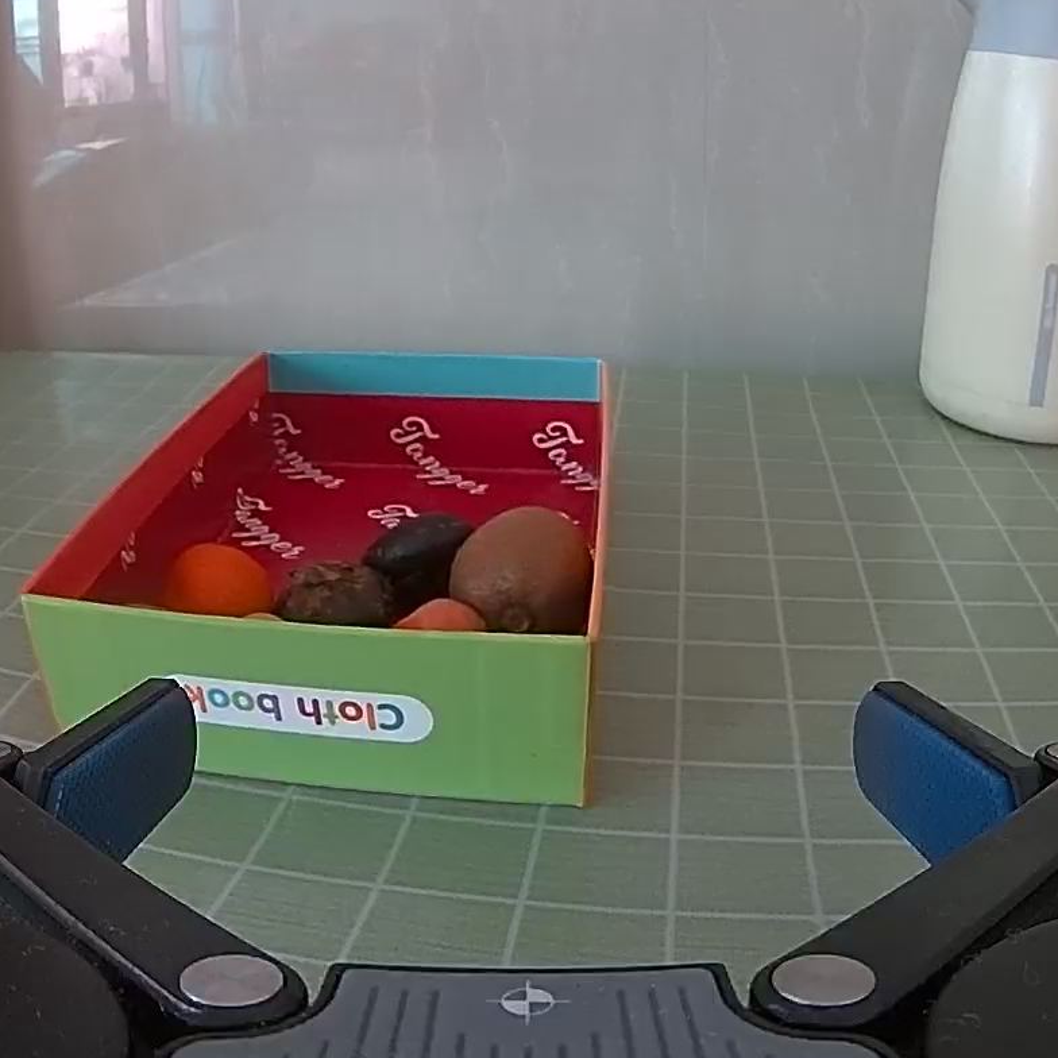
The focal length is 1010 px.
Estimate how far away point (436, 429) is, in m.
0.484
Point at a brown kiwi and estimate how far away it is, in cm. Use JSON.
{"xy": [524, 571], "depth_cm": 32.0}
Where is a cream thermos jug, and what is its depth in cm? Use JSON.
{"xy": [1050, 217], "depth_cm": 46.8}
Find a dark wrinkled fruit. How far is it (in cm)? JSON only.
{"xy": [335, 595], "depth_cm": 32.9}
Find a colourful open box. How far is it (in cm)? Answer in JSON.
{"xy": [315, 717], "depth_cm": 26.6}
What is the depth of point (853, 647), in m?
0.349
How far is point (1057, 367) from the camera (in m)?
0.488
